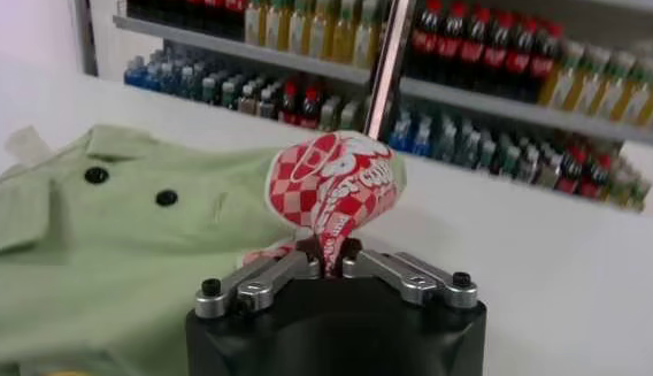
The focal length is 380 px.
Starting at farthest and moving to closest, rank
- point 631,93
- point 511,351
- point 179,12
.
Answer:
1. point 179,12
2. point 631,93
3. point 511,351

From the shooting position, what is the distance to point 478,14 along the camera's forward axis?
112.1 centimetres

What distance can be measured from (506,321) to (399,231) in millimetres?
104

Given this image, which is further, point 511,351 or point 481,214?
point 481,214

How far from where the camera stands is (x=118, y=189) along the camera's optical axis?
280 mm

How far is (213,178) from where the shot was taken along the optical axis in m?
0.30

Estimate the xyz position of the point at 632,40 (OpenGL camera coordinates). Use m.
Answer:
(1.075, 0.515, -1.293)

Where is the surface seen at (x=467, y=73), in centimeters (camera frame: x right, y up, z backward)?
(43.7, 35.6, -116.5)

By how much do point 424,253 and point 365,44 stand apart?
100.3cm

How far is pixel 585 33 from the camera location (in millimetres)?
1304

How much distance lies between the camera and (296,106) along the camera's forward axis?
131.2cm

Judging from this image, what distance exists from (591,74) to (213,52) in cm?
131.0

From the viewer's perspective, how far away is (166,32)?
4.107ft

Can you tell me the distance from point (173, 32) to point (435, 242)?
1231 mm

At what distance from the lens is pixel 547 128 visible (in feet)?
4.49

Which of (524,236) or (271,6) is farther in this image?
(271,6)

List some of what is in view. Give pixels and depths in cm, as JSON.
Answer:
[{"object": "shirt", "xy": [104, 259], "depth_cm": 23.1}]

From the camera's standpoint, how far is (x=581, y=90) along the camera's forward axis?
1.10m
